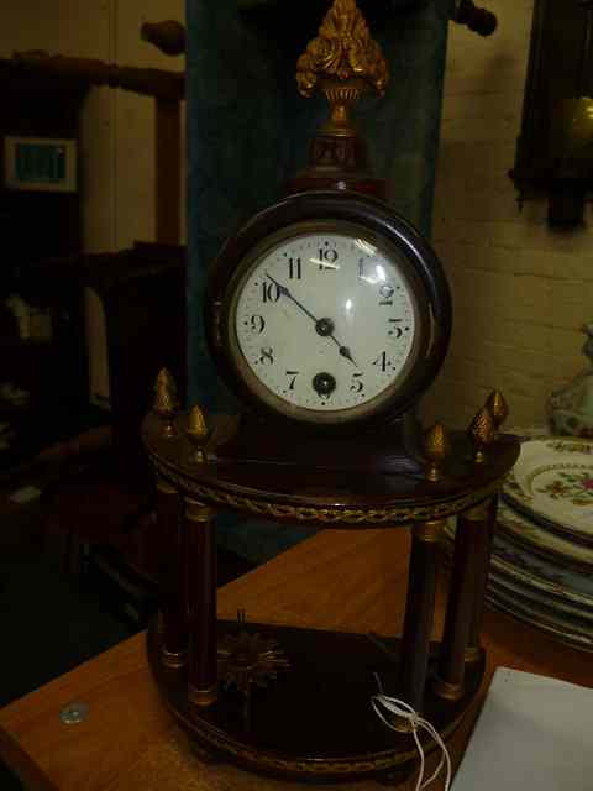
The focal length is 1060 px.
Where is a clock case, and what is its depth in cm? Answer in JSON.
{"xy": [362, 430], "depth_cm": 53.9}
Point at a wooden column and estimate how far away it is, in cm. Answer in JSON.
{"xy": [200, 603], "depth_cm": 54.5}
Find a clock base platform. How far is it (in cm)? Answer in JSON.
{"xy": [305, 703], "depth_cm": 57.6}
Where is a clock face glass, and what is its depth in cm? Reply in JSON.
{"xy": [325, 321], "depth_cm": 53.3}
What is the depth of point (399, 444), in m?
0.54
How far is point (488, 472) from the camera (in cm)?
52.2
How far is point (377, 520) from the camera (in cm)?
49.8
